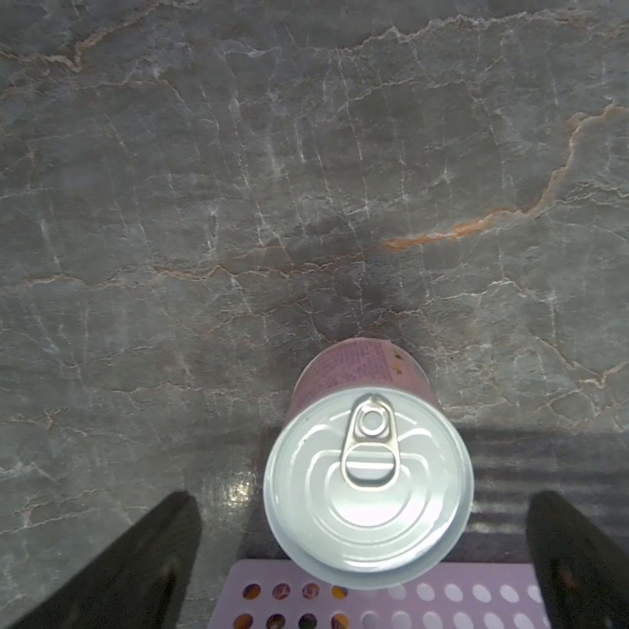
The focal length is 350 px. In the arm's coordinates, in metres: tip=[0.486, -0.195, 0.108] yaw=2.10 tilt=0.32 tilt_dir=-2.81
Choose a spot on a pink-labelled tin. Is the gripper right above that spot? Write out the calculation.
Pink-labelled tin: pixel (368, 470)
Going straight down, the gripper lands at: (351, 449)
Offset right in the image ~ 0.006 m
Offset up in the image ~ -0.008 m
Image right, in the arm's axes = (cos(yaw), sin(yaw)) = (cos(2.10), sin(2.10)) = (-0.505, 0.863)
Image up, in the arm's axes = (-sin(yaw), cos(yaw)) = (-0.863, -0.505)
Move = offset right * image right + offset up * image up = 0.006 * (-0.505, 0.863) + (-0.008) * (-0.863, -0.505) = (0.004, 0.009) m
Goal = tip + move = (0.486, -0.195) + (0.004, 0.009) = (0.490, -0.186) m
Distance to move = sqrt(0.004**2 + 0.009**2) = 0.010 m
Lined up (within 0.02 m)? 0.010 < 0.02, so yes
